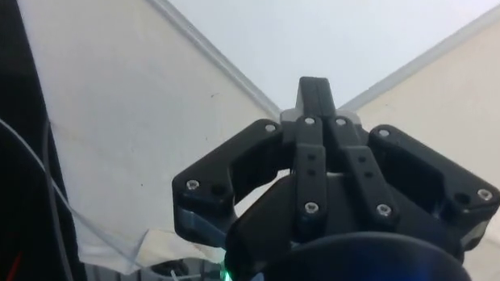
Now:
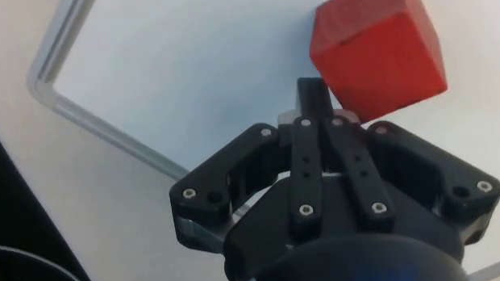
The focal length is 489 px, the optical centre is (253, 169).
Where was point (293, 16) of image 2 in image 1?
out of view
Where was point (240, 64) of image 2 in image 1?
out of view
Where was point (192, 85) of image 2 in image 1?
out of view
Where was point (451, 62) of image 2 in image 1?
out of view
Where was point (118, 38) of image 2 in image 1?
out of view
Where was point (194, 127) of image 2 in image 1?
out of view
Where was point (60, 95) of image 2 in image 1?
out of view
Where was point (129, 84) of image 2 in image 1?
out of view
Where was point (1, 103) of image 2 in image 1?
out of view
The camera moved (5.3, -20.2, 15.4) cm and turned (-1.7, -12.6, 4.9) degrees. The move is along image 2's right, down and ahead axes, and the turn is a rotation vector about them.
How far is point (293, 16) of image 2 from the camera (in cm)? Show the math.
Same point in image 1: out of view, so can't triangulate
Estimated depth ≈ 28.9 cm
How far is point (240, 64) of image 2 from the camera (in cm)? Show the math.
Same point in image 1: out of view, so can't triangulate
Estimated depth ≈ 31.9 cm
